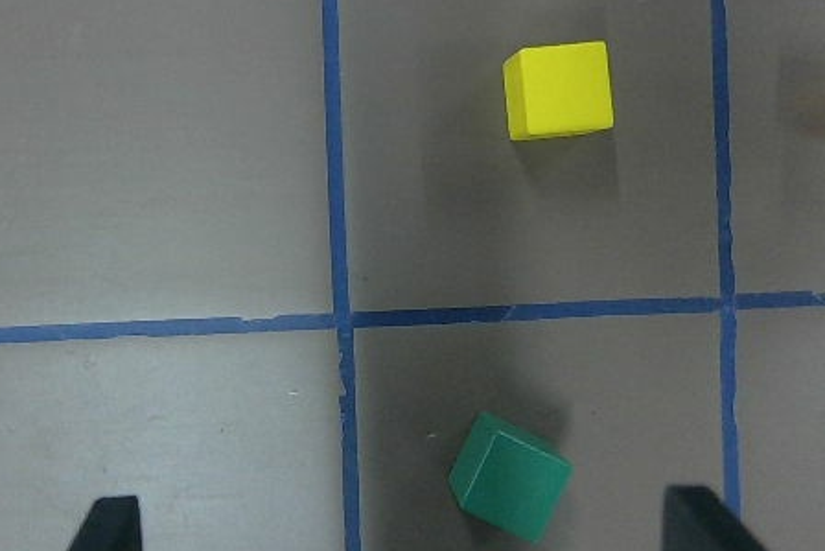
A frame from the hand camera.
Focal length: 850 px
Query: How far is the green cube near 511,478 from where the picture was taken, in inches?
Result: Its depth is about 18.9 in.
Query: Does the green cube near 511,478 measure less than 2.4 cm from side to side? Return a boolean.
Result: false
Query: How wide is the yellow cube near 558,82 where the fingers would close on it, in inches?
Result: 2.3 in or so.
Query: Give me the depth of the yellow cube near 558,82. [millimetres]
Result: It's about 482 mm away.
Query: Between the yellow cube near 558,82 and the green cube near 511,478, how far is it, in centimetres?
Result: Roughly 22.5 cm in a straight line.
